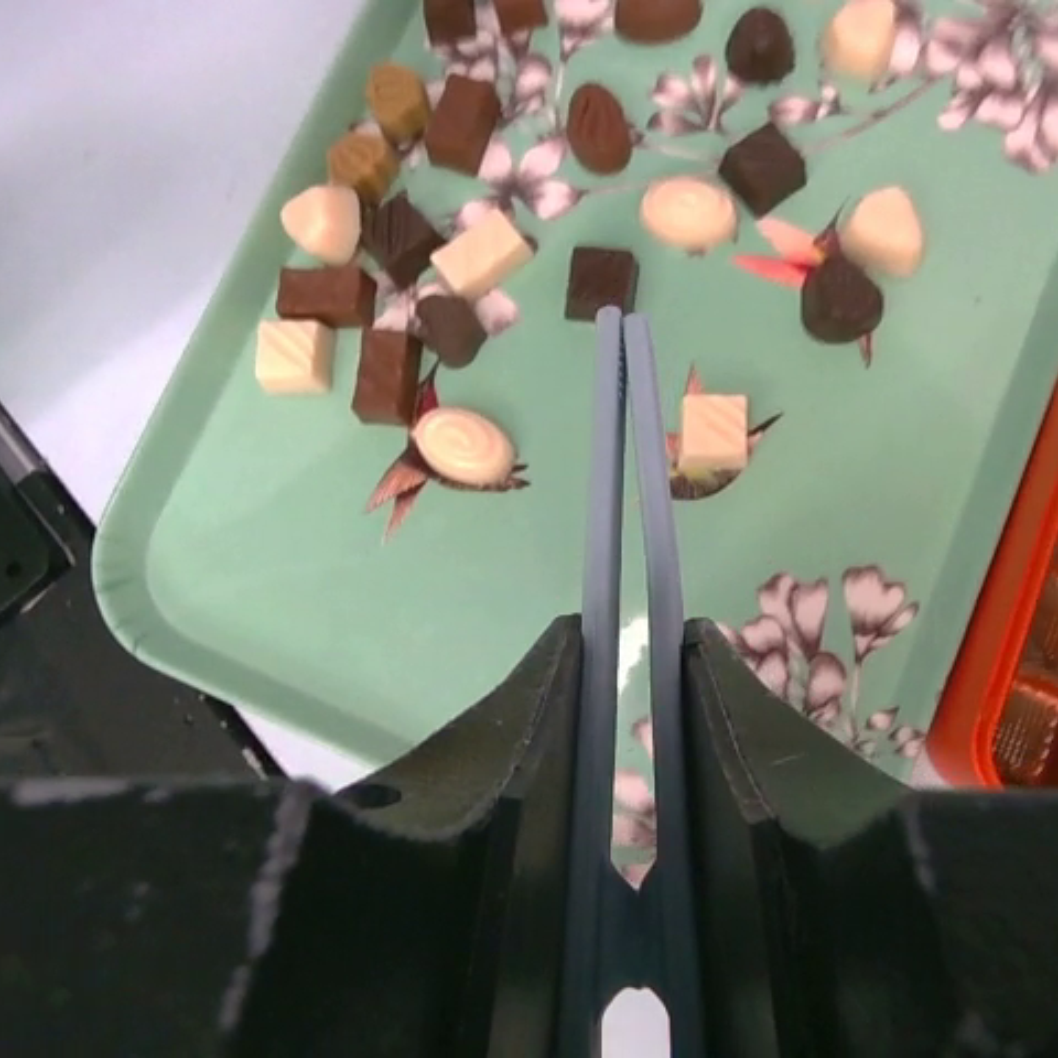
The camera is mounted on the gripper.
(1) I'd like to know the width of the chocolate seen at (765, 170). Use m. A rough figure will do. Use a full sentence.
Solution: The physical width of the chocolate seen at (765, 170) comes out to 0.03 m.
(2) What's the depth of the green flowered tray in this frame, in m? A rough figure will do. Use a full sentence.
Solution: In camera coordinates, the green flowered tray has a depth of 0.33 m.
